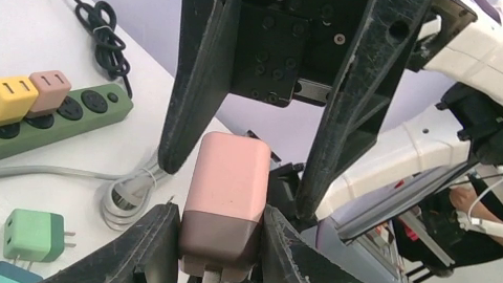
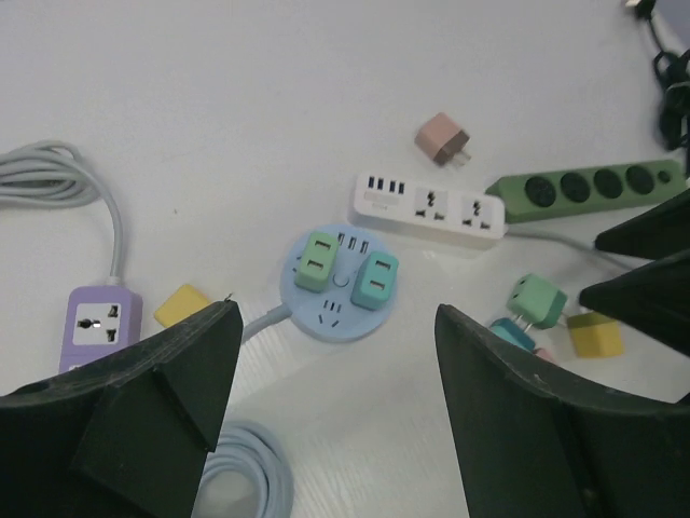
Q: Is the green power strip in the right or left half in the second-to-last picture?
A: left
